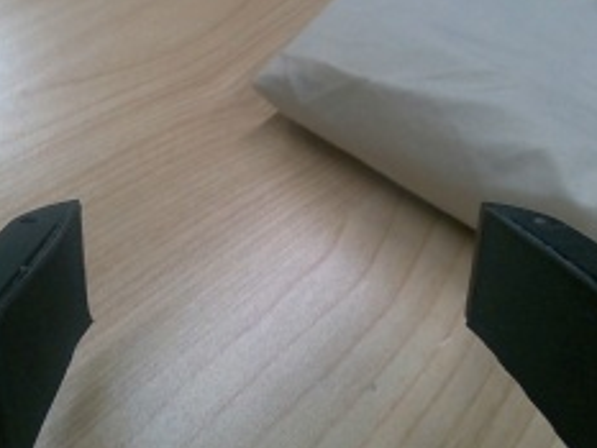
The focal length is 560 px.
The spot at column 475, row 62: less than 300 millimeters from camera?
yes
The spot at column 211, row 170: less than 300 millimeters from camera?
yes
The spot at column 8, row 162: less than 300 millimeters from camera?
yes
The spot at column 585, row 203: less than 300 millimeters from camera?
yes
